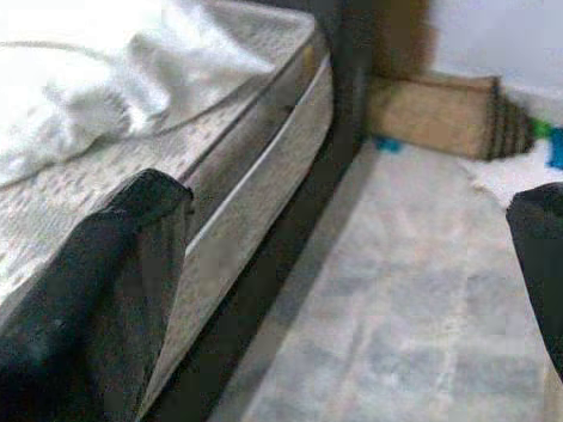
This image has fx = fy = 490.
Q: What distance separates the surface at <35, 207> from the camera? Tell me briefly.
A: The depth is 54.0 cm.
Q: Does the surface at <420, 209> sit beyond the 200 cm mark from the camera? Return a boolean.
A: False
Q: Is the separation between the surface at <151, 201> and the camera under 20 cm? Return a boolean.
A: True
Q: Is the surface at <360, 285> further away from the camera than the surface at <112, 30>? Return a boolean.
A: True
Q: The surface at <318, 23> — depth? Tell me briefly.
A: Somewhere near 80.2 cm.
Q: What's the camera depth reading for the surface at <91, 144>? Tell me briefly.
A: Around 59.4 cm.
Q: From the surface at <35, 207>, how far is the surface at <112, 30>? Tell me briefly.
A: I'd say 20.6 cm.
